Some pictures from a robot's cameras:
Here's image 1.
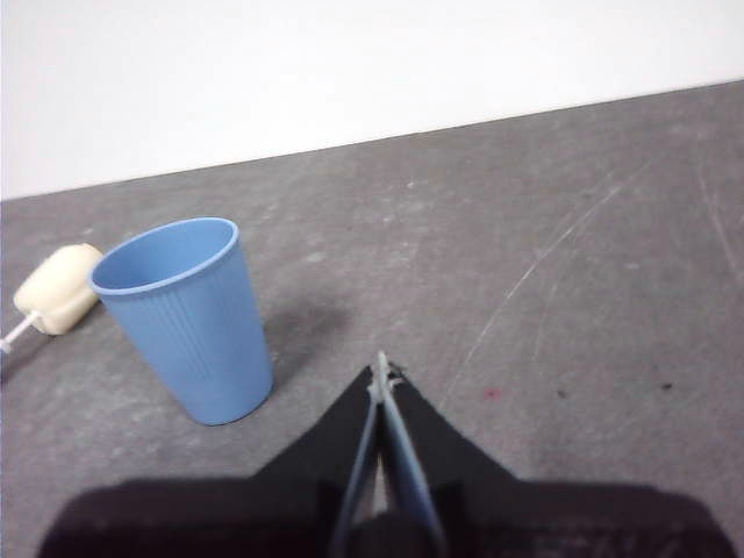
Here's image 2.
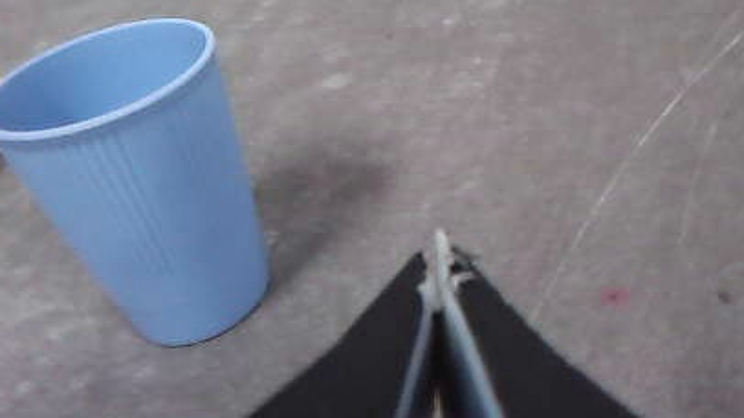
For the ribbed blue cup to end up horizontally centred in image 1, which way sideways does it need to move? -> right
